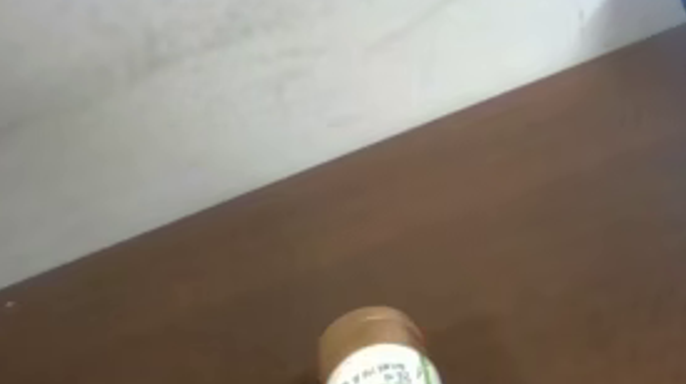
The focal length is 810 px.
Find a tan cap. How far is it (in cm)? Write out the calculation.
Position in the image: (367, 327)
Opposite edges: (320, 350), (414, 324)
Span in pixels = √((414 − 320)² + (350 − 324)²) = 98 px
True span ≈ 4.1 cm
Depth = focal length × true span / span in pixels = 810 × 4.1 / 98 = 33.9 cm
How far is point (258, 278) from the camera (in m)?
0.523
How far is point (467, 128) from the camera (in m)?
0.579
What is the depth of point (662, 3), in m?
0.571
